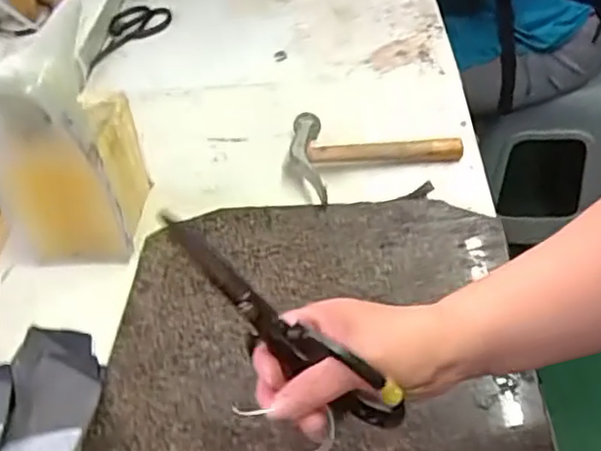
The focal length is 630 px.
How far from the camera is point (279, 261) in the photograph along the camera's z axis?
0.589 m

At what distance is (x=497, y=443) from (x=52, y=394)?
0.344 m

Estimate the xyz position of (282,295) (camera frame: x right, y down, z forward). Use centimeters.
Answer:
(-1.6, 6.2, 56.6)

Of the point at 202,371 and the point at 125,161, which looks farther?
the point at 125,161

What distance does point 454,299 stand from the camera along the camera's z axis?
15.46 inches

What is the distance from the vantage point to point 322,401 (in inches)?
14.46

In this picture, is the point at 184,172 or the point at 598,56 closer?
the point at 184,172

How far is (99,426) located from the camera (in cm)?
48.8

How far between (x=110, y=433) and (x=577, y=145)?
1154mm

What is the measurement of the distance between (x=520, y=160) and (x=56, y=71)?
3.378 ft

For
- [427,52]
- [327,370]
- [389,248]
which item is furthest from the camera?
[427,52]

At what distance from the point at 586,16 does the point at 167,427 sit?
3.309 ft

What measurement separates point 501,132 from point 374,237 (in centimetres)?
75.5

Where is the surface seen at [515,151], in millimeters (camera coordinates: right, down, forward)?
(445, -153, 1306)

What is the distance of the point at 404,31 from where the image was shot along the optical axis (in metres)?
0.985

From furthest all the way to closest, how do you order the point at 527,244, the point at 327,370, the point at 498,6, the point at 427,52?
the point at 527,244
the point at 498,6
the point at 427,52
the point at 327,370

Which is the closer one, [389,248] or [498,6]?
[389,248]

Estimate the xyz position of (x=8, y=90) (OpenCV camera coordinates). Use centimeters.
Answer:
(-23.2, -10.8, 50.0)

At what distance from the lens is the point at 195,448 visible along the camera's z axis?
47.0cm

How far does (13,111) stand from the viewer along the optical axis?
52.1 centimetres

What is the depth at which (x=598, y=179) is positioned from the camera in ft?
4.575

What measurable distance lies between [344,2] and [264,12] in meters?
0.137

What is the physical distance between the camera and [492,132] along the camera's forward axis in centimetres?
124.8
